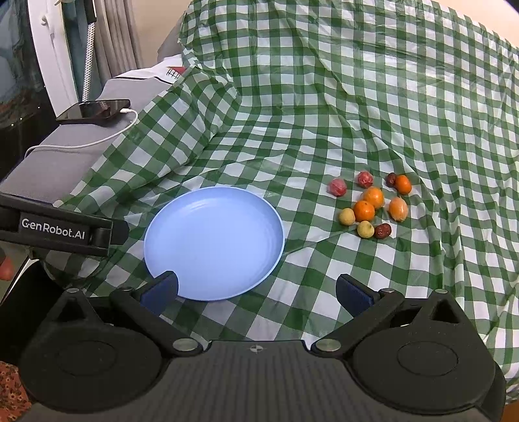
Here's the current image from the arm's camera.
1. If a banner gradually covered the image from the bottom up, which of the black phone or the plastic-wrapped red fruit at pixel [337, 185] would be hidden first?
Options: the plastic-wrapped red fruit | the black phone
the plastic-wrapped red fruit
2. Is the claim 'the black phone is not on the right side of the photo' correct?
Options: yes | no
yes
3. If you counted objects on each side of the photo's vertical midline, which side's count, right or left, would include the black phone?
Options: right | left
left
